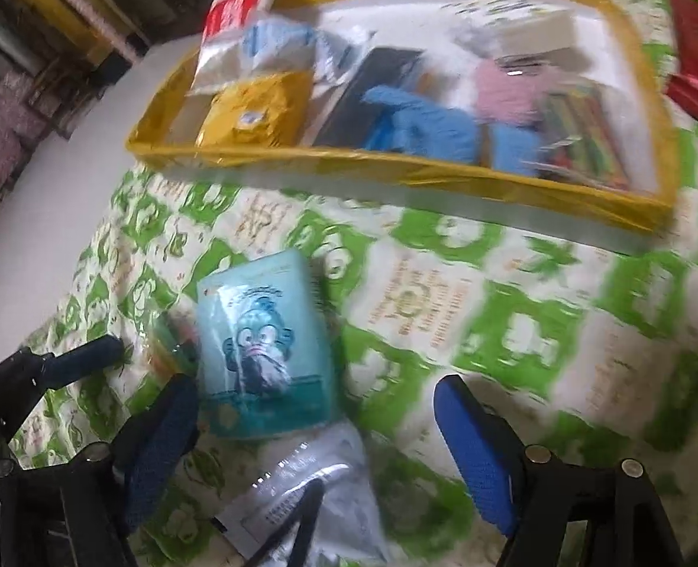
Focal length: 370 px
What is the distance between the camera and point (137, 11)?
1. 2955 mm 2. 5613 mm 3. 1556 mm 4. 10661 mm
3. 1556 mm
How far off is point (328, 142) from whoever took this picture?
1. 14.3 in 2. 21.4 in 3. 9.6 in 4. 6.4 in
4. 6.4 in
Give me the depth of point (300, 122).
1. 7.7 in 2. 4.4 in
1. 7.7 in
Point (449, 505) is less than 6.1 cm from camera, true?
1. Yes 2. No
2. No
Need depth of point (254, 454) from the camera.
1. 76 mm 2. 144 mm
2. 144 mm
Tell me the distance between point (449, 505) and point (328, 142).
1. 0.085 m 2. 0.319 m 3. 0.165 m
3. 0.165 m
